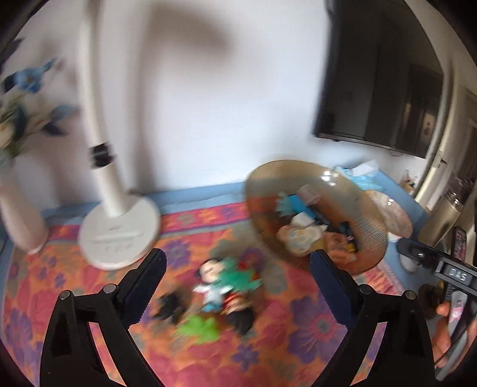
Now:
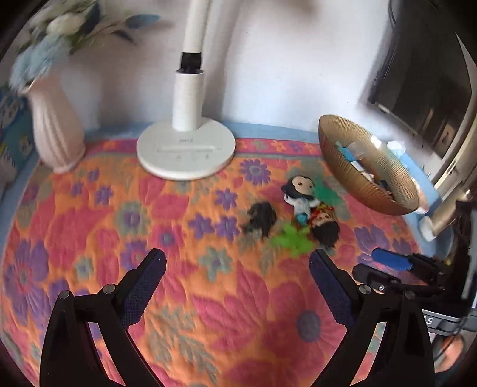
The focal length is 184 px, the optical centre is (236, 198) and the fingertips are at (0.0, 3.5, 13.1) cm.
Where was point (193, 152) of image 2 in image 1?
[118, 241]
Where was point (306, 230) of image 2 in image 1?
[210, 321]
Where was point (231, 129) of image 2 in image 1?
[159, 205]
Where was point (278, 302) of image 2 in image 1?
[185, 380]
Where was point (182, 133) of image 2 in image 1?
[112, 219]
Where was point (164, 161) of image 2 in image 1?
[96, 252]
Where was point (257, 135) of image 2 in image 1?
[186, 207]
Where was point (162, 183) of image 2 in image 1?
[96, 272]
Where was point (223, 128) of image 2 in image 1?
[147, 209]
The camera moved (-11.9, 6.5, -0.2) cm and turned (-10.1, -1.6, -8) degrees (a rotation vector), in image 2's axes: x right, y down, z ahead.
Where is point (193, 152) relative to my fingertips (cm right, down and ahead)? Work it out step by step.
In image 1: (118, 241)
Lens distortion: too large to triangulate
Estimated depth: about 25.0 cm
Right of the camera: about -6.1 cm
Down from the camera: about -6.6 cm
From the fingertips = (right, down, depth) - fingertips = (-6.1, -6.6, 25.0) - (0.0, 3.5, 13.1) = (-6.1, -10.1, 11.9) cm
Between the fingers? no
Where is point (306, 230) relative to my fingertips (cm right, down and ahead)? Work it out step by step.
In image 1: (210, 321)
Lens distortion: too large to triangulate
Estimated depth: about 19.7 cm
Right of the camera: about 8.0 cm
Down from the camera: about 3.6 cm
From the fingertips = (right, down, depth) - fingertips = (8.0, 3.6, 19.7) - (0.0, 3.5, 13.1) = (8.0, 0.1, 6.6) cm
Between the fingers? no
